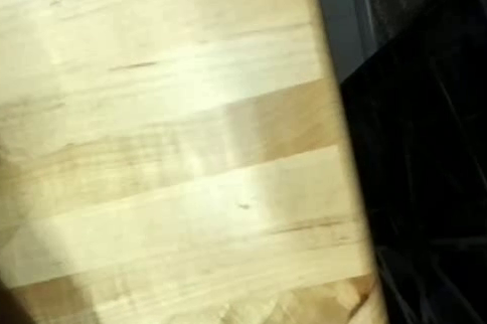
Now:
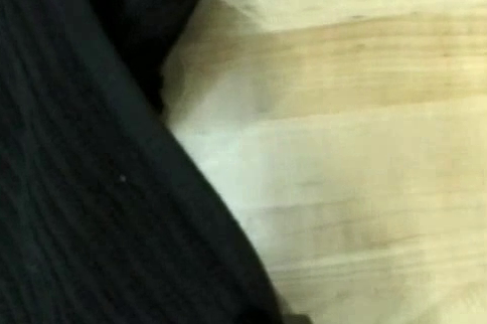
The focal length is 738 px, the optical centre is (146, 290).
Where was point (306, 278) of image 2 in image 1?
out of view
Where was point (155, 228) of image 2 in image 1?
out of view
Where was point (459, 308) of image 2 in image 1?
out of view
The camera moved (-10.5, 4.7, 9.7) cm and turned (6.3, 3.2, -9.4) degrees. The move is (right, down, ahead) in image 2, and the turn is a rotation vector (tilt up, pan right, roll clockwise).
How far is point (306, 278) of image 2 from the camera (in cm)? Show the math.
Match in image 1: out of view, so can't triangulate
Depth ~ 22.3 cm
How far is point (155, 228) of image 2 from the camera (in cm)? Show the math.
Match in image 1: out of view, so can't triangulate
Depth ~ 19.8 cm
